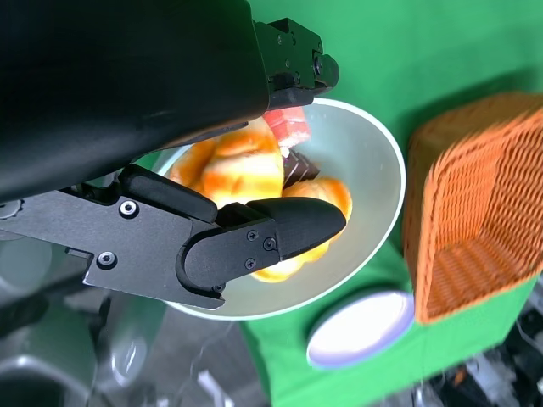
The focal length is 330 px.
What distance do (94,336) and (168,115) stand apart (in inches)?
16.92

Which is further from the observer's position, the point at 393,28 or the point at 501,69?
the point at 501,69

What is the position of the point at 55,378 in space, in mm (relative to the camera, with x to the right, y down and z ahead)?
(-247, 194, 363)

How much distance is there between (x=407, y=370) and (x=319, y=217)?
0.786 m

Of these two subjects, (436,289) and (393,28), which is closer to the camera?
(393,28)

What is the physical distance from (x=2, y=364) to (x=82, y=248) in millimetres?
354

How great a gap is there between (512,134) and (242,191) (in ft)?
0.760

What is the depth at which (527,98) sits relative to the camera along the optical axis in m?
0.297

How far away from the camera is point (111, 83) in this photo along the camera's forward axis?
6.9cm

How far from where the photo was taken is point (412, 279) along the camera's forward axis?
41.3cm

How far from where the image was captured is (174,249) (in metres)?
0.108

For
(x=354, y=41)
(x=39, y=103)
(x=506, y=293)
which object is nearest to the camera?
(x=39, y=103)

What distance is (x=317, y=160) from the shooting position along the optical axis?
314 mm

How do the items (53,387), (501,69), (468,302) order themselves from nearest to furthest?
(501,69)
(53,387)
(468,302)

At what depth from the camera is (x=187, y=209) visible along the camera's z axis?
113 mm

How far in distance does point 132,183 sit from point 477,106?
13.28 inches

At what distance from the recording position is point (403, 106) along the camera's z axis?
31.5 cm

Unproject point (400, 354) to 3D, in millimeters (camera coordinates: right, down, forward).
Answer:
(261, 317, 696)

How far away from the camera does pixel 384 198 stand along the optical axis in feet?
1.006

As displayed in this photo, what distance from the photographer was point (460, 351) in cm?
80.2

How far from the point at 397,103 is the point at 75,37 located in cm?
29.6

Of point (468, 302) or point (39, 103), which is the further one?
point (468, 302)

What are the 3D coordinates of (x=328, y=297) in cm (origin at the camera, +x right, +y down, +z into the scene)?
(7.4, 13.5, 48.1)
